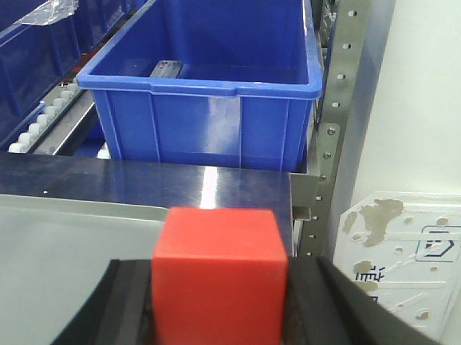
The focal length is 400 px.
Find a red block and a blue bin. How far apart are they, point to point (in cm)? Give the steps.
Red block: at (219, 266), depth ≈ 10.0 cm
Blue bin: at (235, 109), depth ≈ 56.0 cm
Difference across the image ≈ 12.3 cm
Depth difference = 56.0 - 10.0 = 46.0 cm
Straight-line distance = √(difference across the image² + depth difference²) = √(12.3² + 46.0²) = 47.6 cm
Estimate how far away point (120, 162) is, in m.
0.628
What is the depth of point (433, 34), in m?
0.672
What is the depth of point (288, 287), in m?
0.106
